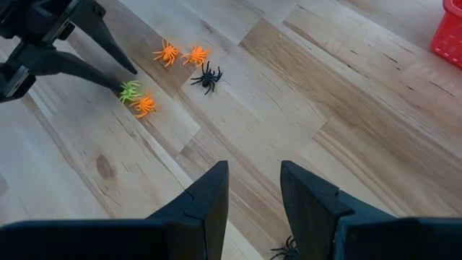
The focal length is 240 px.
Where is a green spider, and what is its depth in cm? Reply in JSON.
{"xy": [128, 94], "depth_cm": 27.1}
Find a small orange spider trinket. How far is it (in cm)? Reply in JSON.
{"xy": [198, 56], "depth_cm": 25.4}
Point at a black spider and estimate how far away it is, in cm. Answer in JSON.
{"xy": [209, 79], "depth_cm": 24.5}
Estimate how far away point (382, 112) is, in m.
0.197
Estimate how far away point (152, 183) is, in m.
0.243
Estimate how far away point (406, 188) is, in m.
0.182
